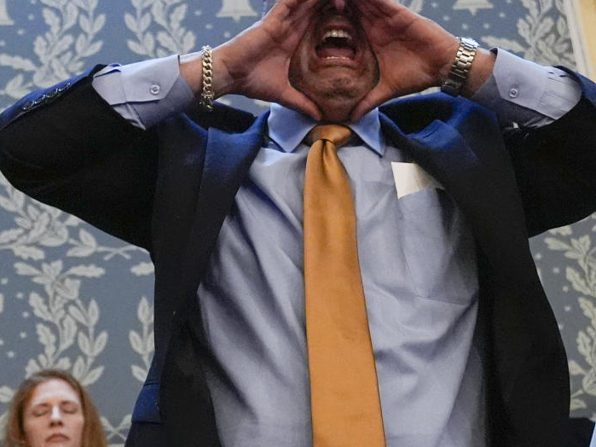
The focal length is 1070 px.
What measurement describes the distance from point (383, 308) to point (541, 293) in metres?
0.17

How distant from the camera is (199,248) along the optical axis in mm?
1112

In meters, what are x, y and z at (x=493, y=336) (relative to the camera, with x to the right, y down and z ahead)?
(0.21, 0.12, 1.15)

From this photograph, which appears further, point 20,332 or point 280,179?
point 20,332

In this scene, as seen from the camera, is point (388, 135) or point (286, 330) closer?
point (286, 330)

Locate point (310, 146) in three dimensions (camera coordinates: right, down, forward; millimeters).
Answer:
(16, -94, 1308)

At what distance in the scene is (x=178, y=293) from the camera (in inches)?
43.2

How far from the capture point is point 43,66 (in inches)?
122

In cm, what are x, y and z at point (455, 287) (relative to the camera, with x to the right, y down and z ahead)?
(18, 7, 120)

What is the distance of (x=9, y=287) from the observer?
2.81m

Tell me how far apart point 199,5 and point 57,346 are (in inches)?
44.0

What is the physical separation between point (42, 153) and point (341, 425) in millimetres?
465

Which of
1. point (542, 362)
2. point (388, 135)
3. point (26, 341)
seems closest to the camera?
point (542, 362)

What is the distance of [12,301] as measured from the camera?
9.16 feet

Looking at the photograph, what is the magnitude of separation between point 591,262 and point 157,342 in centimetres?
204

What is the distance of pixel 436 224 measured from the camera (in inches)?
48.6

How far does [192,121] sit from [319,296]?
0.31 meters

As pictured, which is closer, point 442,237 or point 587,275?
point 442,237

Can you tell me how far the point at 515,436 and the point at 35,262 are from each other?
6.49 feet

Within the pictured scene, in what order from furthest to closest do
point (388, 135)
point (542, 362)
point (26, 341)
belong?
point (26, 341) > point (388, 135) > point (542, 362)

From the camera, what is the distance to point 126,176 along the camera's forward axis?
50.4 inches

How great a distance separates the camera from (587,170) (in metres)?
1.30

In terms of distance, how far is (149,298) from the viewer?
2.83 meters
